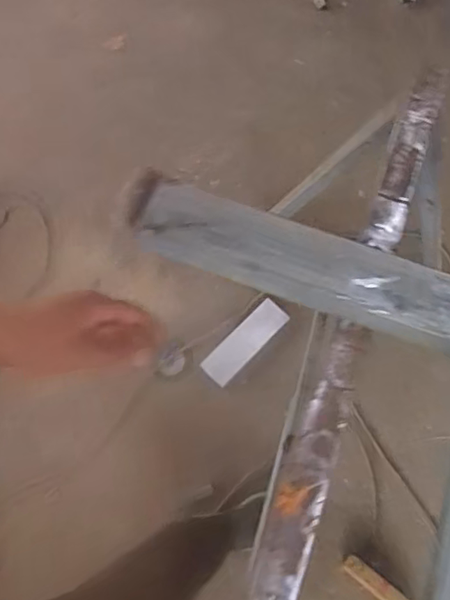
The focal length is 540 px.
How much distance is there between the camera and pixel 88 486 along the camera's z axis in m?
1.344

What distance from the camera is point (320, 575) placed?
1.252 metres

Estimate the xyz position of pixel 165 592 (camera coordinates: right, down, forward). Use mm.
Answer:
(-86, 434, 862)

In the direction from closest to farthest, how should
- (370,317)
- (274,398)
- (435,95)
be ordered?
(370,317) → (435,95) → (274,398)

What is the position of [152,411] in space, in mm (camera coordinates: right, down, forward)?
(-179, 278, 1409)

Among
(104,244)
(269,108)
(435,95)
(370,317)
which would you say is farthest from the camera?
(269,108)

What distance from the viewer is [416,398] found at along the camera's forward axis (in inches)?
54.34

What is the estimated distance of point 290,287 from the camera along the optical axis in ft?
2.051

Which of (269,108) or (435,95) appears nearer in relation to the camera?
(435,95)

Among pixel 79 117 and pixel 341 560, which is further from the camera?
pixel 79 117

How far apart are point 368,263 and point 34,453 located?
42.07 inches

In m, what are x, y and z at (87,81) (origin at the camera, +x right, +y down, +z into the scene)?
(-0.494, -0.786, 1.914)

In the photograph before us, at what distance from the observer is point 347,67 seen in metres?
1.932

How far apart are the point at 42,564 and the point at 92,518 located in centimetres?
12.8

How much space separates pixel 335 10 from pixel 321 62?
31.3 centimetres

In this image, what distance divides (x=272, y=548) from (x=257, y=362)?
2.810ft

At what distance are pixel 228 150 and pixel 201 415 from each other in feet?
2.875

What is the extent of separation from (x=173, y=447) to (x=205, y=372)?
0.193 metres

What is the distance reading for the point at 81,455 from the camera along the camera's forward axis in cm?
137.8

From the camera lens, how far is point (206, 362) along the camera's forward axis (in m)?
1.434

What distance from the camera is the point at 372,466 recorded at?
4.352 feet

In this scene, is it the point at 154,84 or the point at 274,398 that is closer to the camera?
the point at 274,398

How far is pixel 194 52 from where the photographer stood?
1960 millimetres
